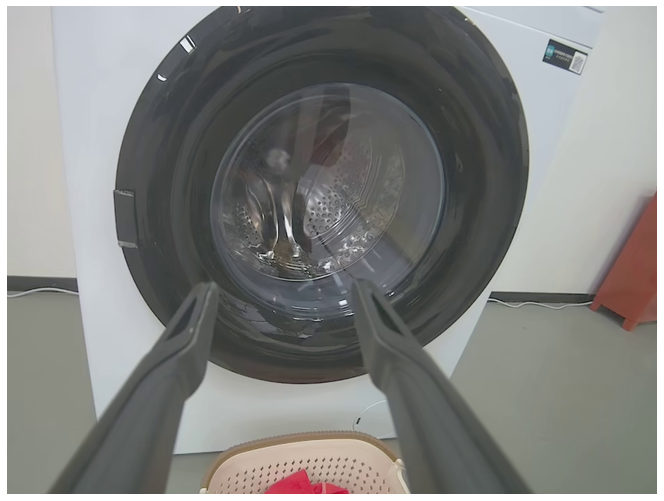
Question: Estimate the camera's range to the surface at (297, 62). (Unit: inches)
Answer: About 12.7 inches.

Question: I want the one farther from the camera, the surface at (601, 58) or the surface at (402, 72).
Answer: The surface at (601, 58) is the farther one.

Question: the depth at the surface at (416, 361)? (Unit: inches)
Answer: I'd estimate 3.0 inches.

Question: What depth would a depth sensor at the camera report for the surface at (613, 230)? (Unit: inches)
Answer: About 44.2 inches.

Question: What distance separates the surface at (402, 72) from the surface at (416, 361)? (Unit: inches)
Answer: About 13.9 inches.

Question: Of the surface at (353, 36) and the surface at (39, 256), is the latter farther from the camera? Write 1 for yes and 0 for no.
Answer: 1

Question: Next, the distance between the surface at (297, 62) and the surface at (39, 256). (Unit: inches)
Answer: About 36.8 inches, straight-line.

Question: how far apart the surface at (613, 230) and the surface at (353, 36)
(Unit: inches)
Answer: My estimate is 46.2 inches.

